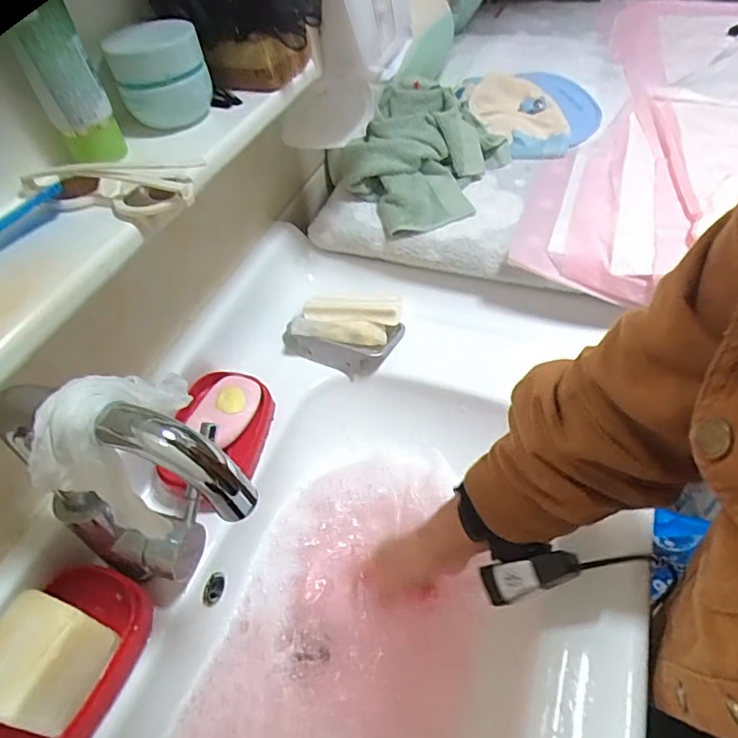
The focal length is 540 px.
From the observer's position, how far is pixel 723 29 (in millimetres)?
856

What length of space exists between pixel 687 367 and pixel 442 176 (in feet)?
1.59

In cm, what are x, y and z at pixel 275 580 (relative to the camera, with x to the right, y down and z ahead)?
(-9.2, 20.7, 53.0)

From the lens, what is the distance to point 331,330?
595 mm

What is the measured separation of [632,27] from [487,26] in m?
0.24

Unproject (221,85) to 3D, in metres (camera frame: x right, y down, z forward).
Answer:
(-0.121, -0.233, 0.441)

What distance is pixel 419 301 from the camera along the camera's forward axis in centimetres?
63.0

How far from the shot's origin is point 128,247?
32.1 cm

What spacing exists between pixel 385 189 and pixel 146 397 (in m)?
0.44

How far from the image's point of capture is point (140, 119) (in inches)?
15.40

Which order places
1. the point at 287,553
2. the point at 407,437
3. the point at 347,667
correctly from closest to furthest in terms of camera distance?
the point at 347,667 → the point at 287,553 → the point at 407,437

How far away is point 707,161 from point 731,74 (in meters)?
0.25

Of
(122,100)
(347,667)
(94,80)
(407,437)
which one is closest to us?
(94,80)

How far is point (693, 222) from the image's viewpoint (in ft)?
1.85

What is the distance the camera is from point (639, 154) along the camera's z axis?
0.66 meters

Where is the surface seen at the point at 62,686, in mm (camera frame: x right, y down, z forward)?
(-200, 207, 354)

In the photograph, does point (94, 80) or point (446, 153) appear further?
point (446, 153)

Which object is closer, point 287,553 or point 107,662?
point 107,662

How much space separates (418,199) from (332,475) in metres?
0.34

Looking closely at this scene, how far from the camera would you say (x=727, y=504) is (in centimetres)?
19.7

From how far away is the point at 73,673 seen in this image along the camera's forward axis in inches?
14.15

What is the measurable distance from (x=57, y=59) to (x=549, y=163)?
55.3 cm

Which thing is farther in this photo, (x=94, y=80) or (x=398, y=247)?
(x=398, y=247)
